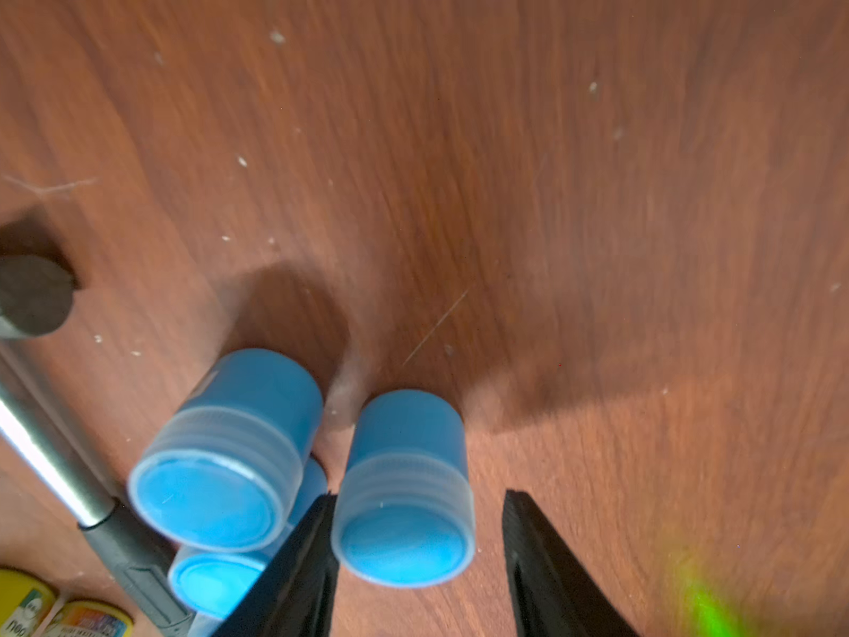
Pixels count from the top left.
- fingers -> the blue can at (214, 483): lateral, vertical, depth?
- left 4.4 cm, up 2.5 cm, back 1.2 cm
